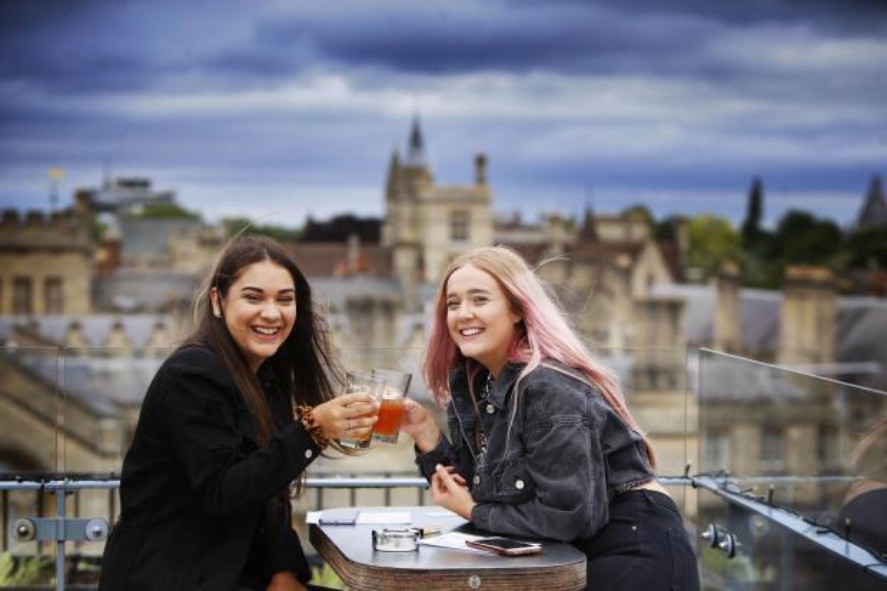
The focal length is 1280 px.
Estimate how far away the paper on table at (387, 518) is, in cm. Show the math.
Edge pixels: (356, 518), (412, 517)
Real size across the line of sight ≈ 15.9 cm
Size in pixels = √((412 - 356)² + (518 - 517)²) = 56 px
Distance = focal length · real size / size in pixels = 1280 · 15.9 / 56 = 363.4 cm
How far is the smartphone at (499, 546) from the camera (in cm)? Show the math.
Edge pixels: (467, 540), (539, 552)
Real size across the line of sight ≈ 18.7 cm
Size in pixels = √((539 - 467)² + (552 - 540)²) = 73 px
Distance = focal length · real size / size in pixels = 1280 · 18.7 / 73 = 327.9 cm
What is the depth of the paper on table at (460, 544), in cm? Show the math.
Edge pixels: (420, 546), (495, 555)
Real size across the line of sight ≈ 19.9 cm
Size in pixels = √((495 - 420)² + (555 - 546)²) = 76 px
Distance = focal length · real size / size in pixels = 1280 · 19.9 / 76 = 335.2 cm
